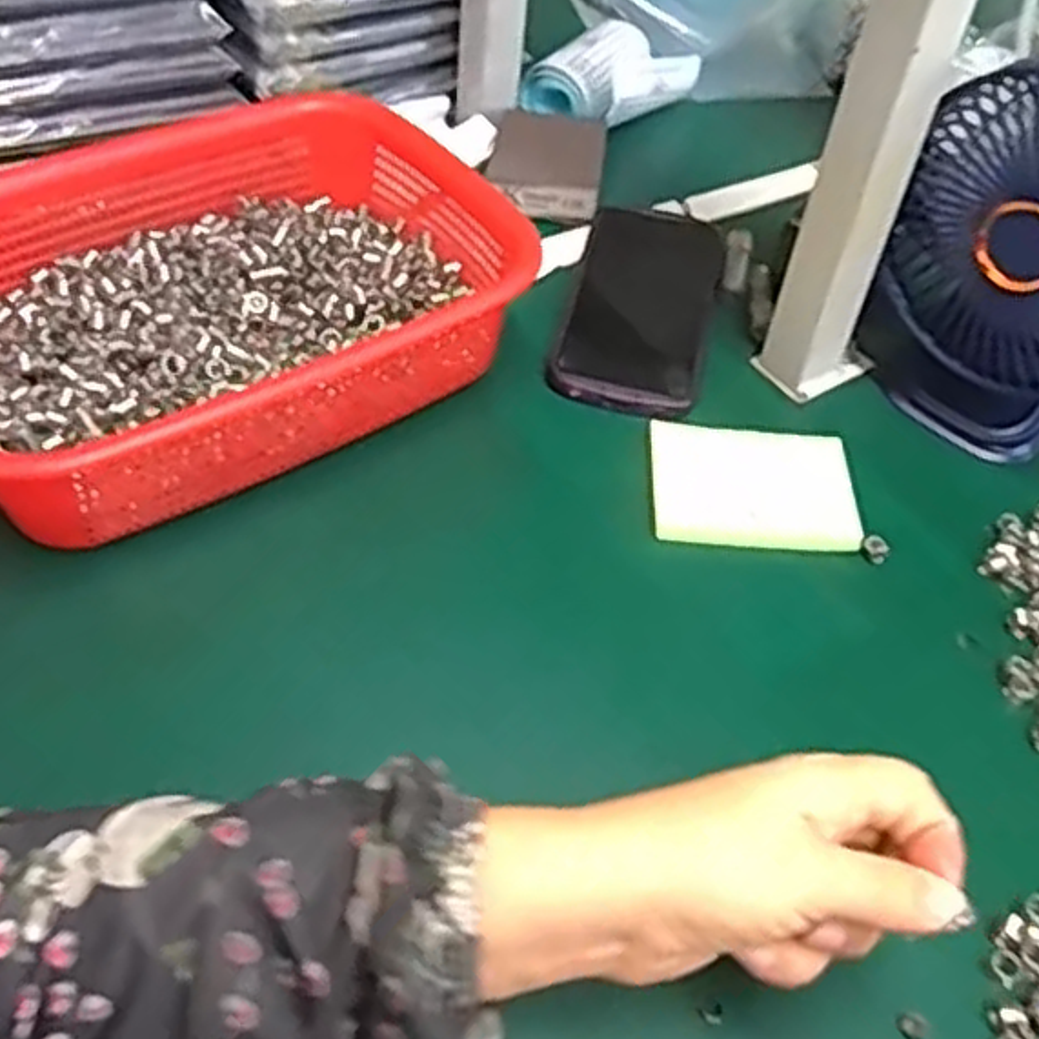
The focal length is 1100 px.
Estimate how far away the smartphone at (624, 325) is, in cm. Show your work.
Opposite edges: (656, 211), (615, 410)
Actual size across the line of sight ≈ 11.3 cm
Size in the image = sqrt((656 - 615)^2 + (410 - 211)^2) = 203 px
Depth = focal length * actual size / size in the image = 1100 * 11.3 / 203 = 61.2 cm
